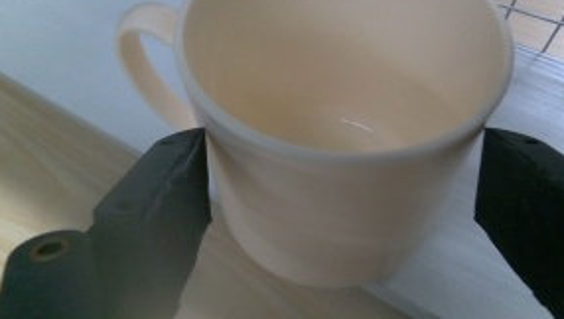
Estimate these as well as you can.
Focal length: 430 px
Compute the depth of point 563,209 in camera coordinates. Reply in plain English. I'd say 2.9 in.
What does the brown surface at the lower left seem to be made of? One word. Wood
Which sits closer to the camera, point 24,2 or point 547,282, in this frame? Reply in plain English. It looks like point 547,282 is nearer.
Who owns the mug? The photo can't show who owns the mug, so I can't tell.
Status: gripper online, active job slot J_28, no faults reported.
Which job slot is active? The active job slot is J_28.
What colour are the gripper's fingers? Black or dark grey
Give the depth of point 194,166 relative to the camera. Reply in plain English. Estimated at 3.5 in.
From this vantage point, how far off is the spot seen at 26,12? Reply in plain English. Roughly 9.9 in.
